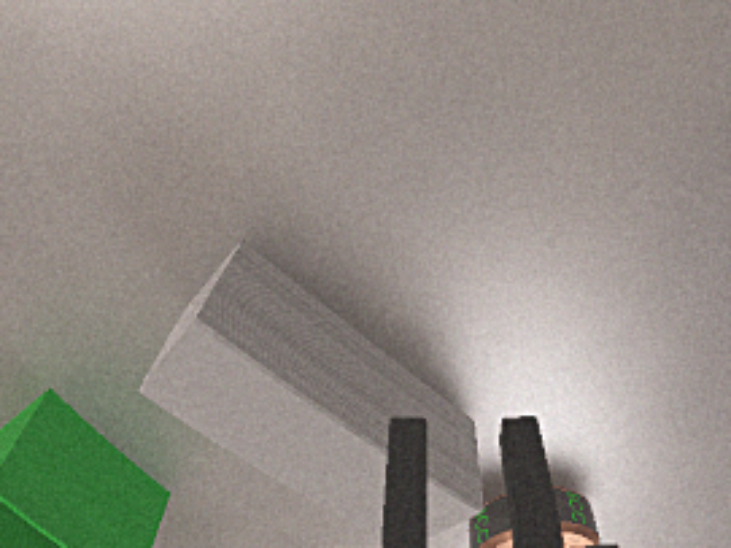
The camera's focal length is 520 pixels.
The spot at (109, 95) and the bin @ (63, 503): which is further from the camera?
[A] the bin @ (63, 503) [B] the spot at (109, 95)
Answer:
A
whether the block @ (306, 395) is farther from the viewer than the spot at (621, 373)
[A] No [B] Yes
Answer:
A
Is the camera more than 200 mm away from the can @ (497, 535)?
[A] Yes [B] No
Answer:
A
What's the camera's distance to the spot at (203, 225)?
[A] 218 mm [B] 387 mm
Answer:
A
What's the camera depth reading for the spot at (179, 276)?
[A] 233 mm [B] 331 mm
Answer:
A
